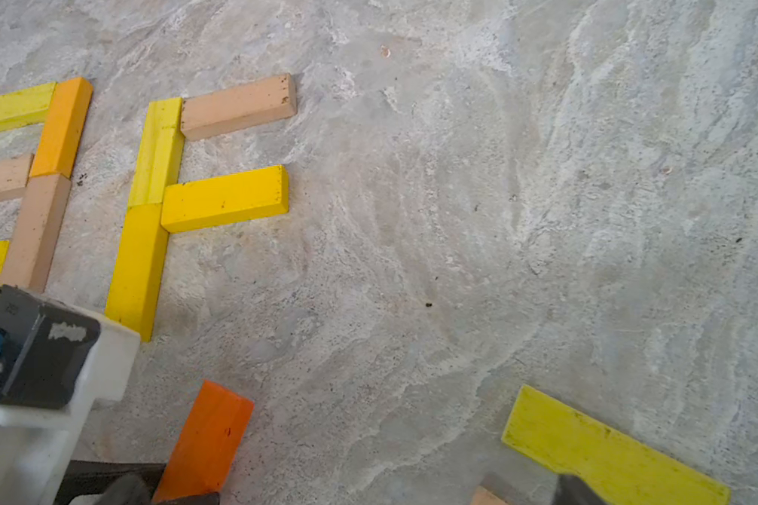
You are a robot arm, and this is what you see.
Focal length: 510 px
### Still short of the orange block near <209, 439> after the jaws advance 10 cm straight ahead?
(A) No
(B) Yes
(B)

### How far ahead of the fingertips, along the approach axis, is the yellow block near <642, 480>?
(A) 9.0 cm
(B) 4.7 cm
(A)

### If the gripper were to line up with the yellow block near <642, 480>, would it shift left or right?
(A) right
(B) left
(A)

### how far sideways is the orange block near <209, 439> from the tool tip
(A) 7.6 cm right
(B) 7.6 cm left
(B)

